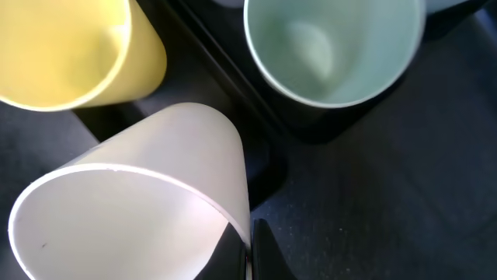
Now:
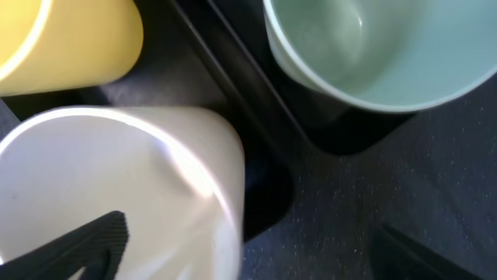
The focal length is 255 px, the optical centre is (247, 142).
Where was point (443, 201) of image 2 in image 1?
[410, 183]
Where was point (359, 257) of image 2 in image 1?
[344, 235]
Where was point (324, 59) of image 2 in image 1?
[304, 72]
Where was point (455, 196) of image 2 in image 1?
[419, 178]
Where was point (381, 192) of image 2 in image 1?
[358, 178]
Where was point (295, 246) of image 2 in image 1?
[290, 227]
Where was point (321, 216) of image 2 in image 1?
[310, 200]
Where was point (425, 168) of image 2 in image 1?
[392, 156]
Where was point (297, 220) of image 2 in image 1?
[290, 204]
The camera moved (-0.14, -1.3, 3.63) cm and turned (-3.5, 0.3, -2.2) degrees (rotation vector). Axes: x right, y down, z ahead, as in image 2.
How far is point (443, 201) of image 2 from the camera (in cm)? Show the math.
Match in image 1: (410, 183)
Lens distortion: small
Without the rotation = (410, 183) rotated by (3.5, -0.3, 2.2) degrees = (405, 173)
Disparity in x = 405 − 443 = -38 px
Pixels from centre = 405 − 247 = 158 px
Depth = (focal length × move right − pixels from centre × move ahead) / disparity = (255 × (-0.14) − 158 × 3.63) / (-38) = (-35.7 − 573.54) / (-38) = -609.24 / (-38) = 16.0 cm
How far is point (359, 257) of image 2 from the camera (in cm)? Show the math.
Match in image 1: (344, 235)
Lens distortion: small
Without the rotation = (344, 235) rotated by (3.5, -0.3, 2.2) degrees = (337, 221)
Disparity in y = 221 − 257 = -36 px
Pixels from centre = 221 − 142 = 79 px
Depth = (focal length × move down − pixels from centre × move ahead) / disparity = (255 × (-1.3) − 79 × 3.63) / (-36) = (-331.5 − 286.77) / (-36) = -618.27 / (-36) = 17.2 cm
